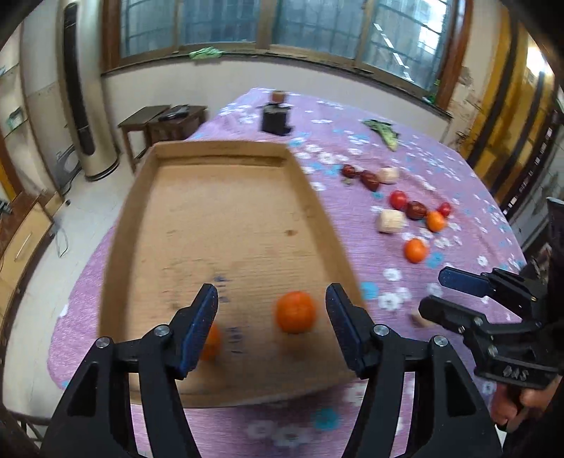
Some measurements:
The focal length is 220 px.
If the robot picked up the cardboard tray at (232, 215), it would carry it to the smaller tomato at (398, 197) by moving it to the right in the frame.
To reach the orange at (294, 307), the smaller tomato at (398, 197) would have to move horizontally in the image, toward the left.
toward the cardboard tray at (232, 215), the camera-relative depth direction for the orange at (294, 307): farther
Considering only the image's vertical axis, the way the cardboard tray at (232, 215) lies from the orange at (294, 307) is up.
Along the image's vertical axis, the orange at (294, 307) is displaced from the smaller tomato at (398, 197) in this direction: down.
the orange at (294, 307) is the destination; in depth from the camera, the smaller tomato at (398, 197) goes closer
